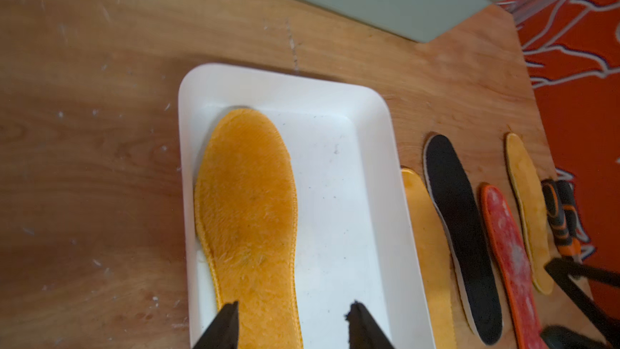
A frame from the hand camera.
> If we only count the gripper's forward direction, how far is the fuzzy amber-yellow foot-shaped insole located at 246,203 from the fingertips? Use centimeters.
9.5 centimetres.
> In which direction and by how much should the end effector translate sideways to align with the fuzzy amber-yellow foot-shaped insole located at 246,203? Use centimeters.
Left: 3.3 centimetres.
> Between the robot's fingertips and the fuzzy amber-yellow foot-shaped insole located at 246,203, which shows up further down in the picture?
The robot's fingertips.
